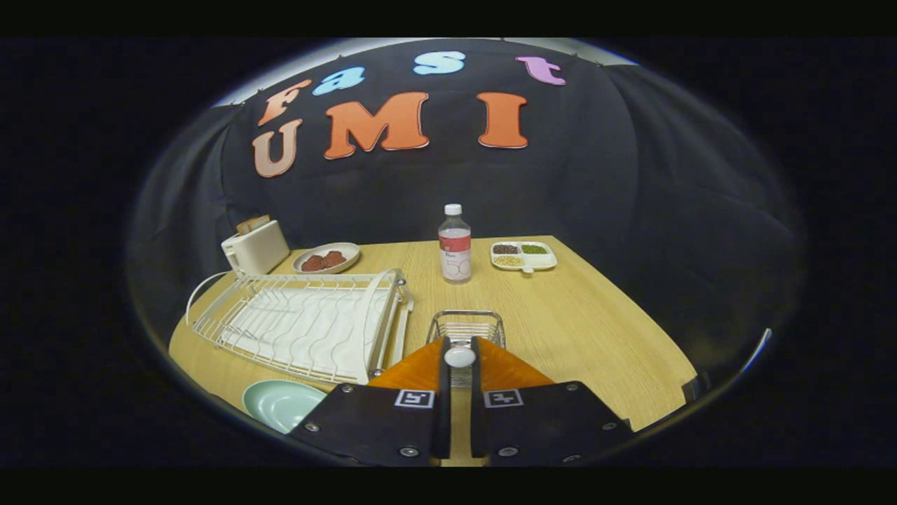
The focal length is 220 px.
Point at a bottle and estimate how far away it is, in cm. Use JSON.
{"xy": [453, 229], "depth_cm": 37.2}
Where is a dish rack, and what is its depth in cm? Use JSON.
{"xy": [303, 323], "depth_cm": 33.8}
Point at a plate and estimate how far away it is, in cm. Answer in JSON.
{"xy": [278, 400], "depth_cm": 19.7}
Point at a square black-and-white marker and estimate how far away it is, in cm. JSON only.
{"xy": [412, 398], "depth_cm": 7.9}
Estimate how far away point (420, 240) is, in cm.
64.6
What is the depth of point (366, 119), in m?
0.447
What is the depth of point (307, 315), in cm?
35.3
